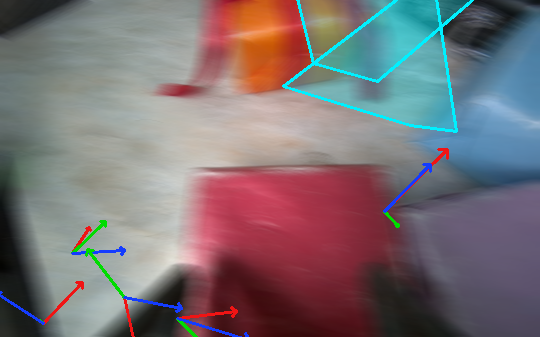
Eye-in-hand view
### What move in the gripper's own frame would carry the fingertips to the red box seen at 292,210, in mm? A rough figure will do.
10 mm right, 11 mm up and 34 mm forward in the hand's frame.

